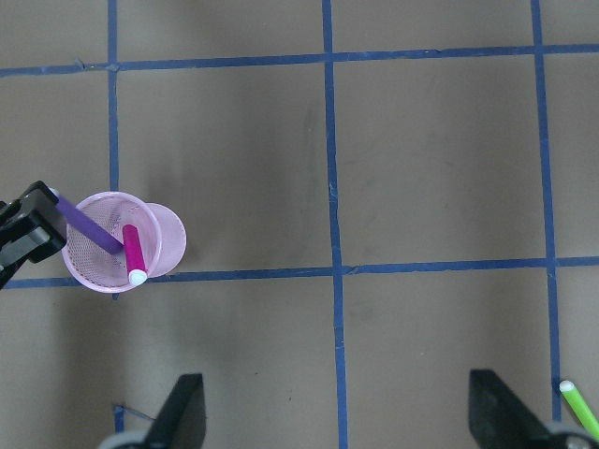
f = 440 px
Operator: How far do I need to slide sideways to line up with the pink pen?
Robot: left 15.8 centimeters
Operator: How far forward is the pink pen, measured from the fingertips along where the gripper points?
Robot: 22.3 centimeters
